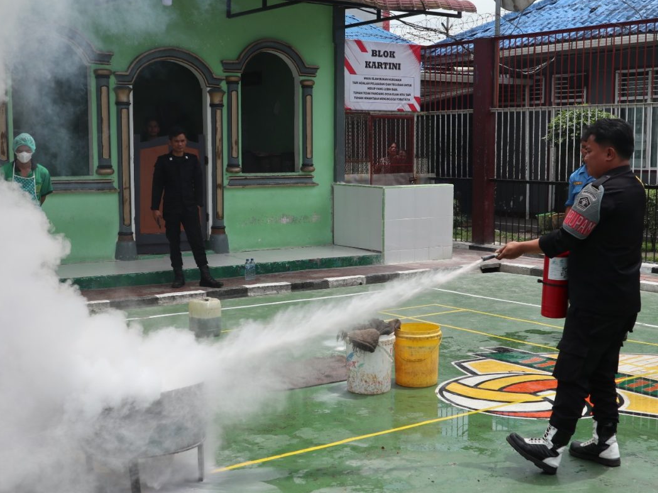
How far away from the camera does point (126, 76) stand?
44.6ft

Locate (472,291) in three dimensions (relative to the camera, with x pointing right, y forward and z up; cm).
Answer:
(221, 1291, -69)

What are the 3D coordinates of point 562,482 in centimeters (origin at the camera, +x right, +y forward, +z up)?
(150, 541, -152)

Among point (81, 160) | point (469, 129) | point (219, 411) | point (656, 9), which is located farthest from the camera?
point (656, 9)

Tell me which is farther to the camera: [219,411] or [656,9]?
[656,9]

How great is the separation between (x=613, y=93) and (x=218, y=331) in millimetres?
13686

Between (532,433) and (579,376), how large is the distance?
3.59 feet

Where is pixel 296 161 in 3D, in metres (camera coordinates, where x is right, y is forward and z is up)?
(-0.61, 15.95, 1.61)

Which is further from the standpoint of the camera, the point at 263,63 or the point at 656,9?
the point at 656,9

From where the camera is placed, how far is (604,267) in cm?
539

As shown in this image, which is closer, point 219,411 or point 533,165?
point 219,411

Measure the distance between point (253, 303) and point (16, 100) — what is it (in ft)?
16.3

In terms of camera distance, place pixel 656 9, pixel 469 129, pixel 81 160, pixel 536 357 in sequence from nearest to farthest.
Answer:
pixel 536 357 → pixel 81 160 → pixel 469 129 → pixel 656 9

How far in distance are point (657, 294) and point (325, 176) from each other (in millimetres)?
6421

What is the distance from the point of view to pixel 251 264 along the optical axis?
1332 centimetres

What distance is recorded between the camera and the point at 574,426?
5.44 metres

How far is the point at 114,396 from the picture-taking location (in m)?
4.81

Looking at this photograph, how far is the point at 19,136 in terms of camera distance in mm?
8847

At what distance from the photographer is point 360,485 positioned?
5.31 m

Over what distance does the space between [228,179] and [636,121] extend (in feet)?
28.1

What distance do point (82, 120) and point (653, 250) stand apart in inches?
413

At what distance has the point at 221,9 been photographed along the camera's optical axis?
14.5 meters

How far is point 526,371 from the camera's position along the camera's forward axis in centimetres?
808
